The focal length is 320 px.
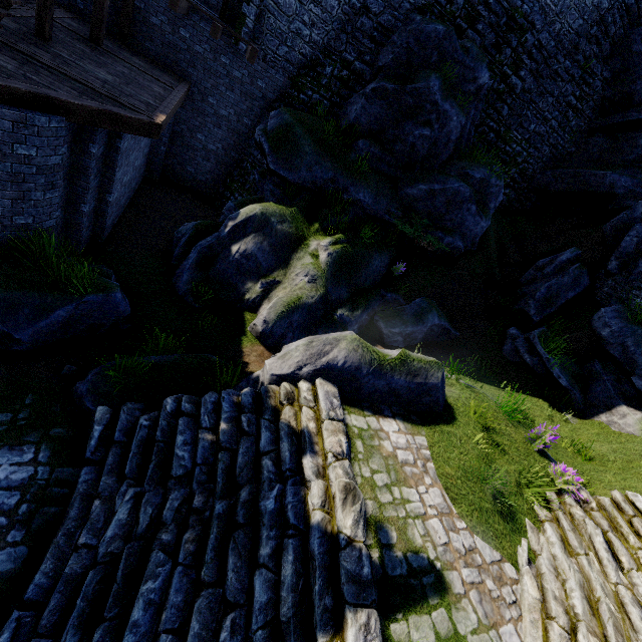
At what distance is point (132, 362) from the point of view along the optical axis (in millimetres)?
6027

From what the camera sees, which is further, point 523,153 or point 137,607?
point 523,153

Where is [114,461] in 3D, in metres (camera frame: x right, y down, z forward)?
(-3.15, 2.15, 4.91)

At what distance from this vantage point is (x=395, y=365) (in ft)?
20.4

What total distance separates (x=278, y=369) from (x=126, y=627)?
12.0 feet

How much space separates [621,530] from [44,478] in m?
9.47

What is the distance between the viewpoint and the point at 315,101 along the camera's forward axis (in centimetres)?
1319

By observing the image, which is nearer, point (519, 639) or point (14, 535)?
point (14, 535)

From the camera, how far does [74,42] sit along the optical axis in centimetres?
866

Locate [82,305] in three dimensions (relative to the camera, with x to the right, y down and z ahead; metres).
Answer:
(-4.80, -0.31, 6.46)

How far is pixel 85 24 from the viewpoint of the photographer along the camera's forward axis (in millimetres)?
10617

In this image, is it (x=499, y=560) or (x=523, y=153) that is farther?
(x=523, y=153)

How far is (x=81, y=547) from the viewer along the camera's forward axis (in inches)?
161

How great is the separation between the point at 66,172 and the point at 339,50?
11261 mm

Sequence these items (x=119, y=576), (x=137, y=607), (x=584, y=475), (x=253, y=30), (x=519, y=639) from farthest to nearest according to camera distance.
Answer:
1. (x=253, y=30)
2. (x=584, y=475)
3. (x=519, y=639)
4. (x=119, y=576)
5. (x=137, y=607)

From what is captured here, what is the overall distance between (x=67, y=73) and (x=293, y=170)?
5932 mm

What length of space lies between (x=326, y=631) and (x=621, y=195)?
2134 cm

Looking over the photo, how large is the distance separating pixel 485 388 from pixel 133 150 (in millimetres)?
13124

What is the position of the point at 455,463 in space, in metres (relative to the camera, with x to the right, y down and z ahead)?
(2.56, 2.72, 6.10)

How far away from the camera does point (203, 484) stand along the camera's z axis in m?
4.68

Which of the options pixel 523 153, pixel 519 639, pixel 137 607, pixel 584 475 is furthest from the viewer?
pixel 523 153

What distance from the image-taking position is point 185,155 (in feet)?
47.0

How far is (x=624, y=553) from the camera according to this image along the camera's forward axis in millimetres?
5352
